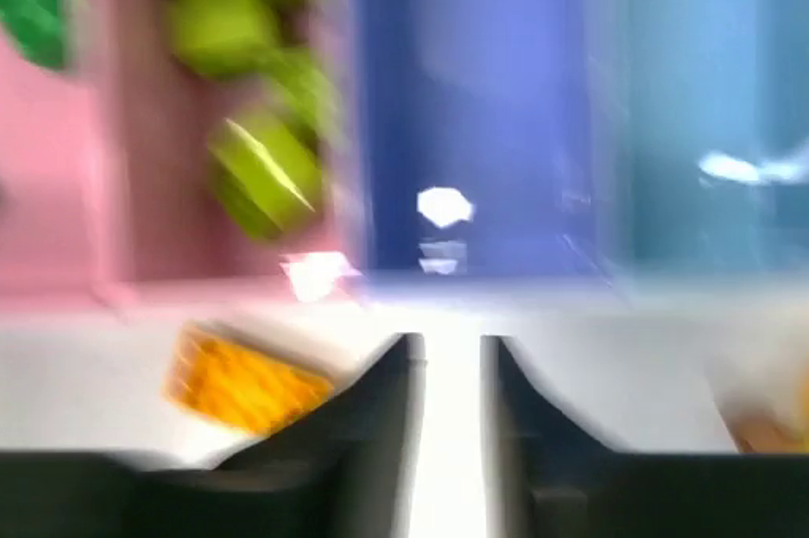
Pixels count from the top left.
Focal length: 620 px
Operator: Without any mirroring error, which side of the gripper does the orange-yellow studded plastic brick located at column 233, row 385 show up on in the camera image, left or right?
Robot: left
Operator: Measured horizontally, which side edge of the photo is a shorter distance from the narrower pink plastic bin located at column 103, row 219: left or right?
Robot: left
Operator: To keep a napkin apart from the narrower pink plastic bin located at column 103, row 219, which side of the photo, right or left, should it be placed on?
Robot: right
